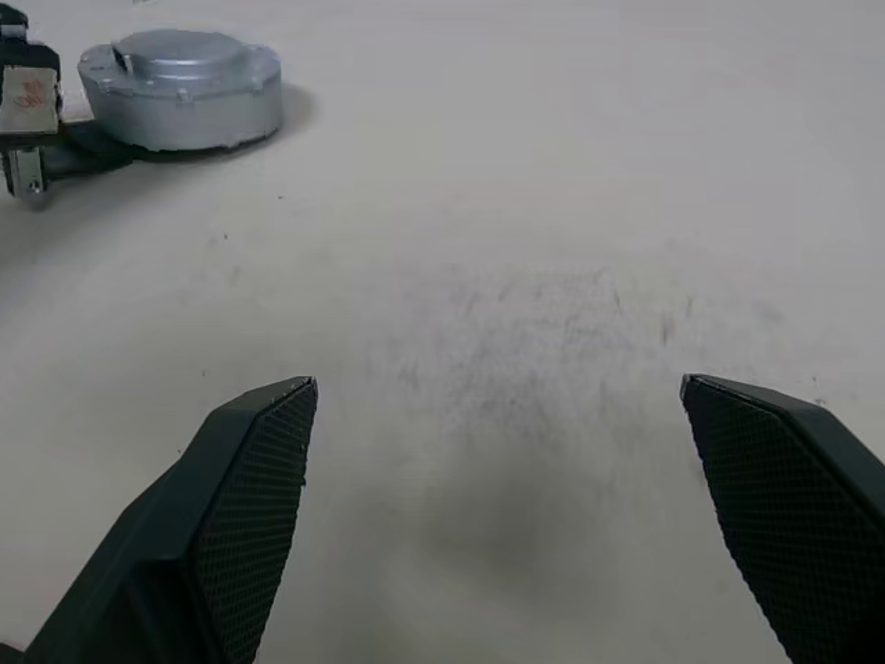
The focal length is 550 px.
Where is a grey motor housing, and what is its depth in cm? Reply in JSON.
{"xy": [163, 89], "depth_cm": 24.3}
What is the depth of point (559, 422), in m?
0.158
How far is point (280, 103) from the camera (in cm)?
28.6
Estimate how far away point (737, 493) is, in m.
0.084
